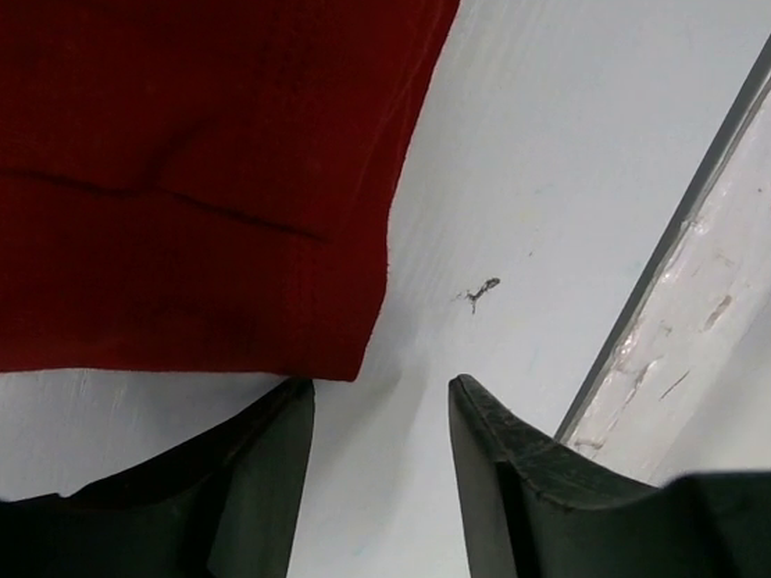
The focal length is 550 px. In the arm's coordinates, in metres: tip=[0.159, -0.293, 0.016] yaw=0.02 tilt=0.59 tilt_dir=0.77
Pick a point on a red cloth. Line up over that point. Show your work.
Red cloth: at (177, 152)
Going straight down, the gripper lands at: (362, 365)
Offset right in the image ≈ -0.040 m
Offset up in the image ≈ 0.066 m
Image right, in the arm's axes = (cos(yaw), sin(yaw)) = (cos(0.02), sin(0.02)) = (1.000, 0.020)
Image up, in the arm's axes = (-sin(yaw), cos(yaw)) = (-0.020, 1.000)
Move = offset right * image right + offset up * image up = -0.040 * (1.000, 0.020) + 0.066 * (-0.020, 1.000) = (-0.041, 0.065) m
New position = tip + move = (0.159, -0.293) + (-0.041, 0.065) = (0.118, -0.228) m
Length of the move = sqrt((-0.041)^2 + 0.065^2) = 0.077 m
Lined up already (within 0.02 m)? 0.077 >= 0.02, so no
